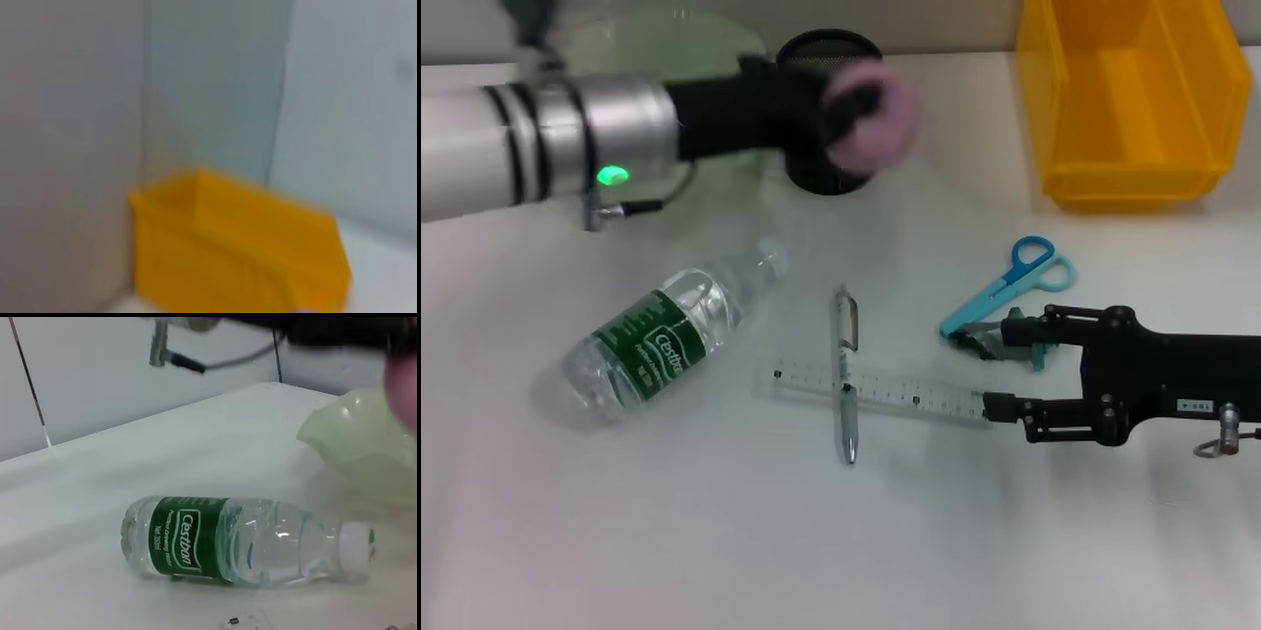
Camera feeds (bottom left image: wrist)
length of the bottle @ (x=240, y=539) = 7.1 in
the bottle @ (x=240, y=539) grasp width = 2.4 in
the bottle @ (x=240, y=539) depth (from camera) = 14.8 in
